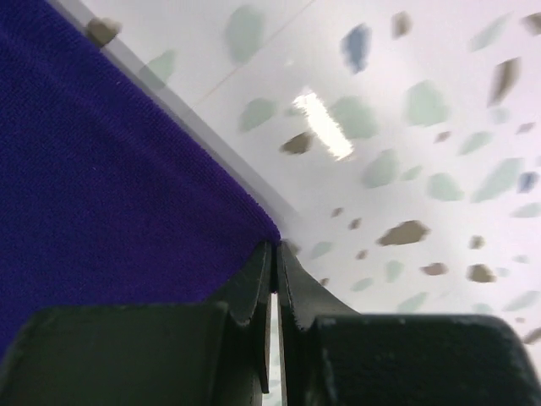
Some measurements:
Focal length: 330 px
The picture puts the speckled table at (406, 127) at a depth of 14.1 cm.
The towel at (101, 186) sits 14.0 cm from the camera.
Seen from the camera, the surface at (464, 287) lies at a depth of 18.9 cm.
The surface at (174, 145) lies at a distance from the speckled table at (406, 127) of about 9.7 cm.
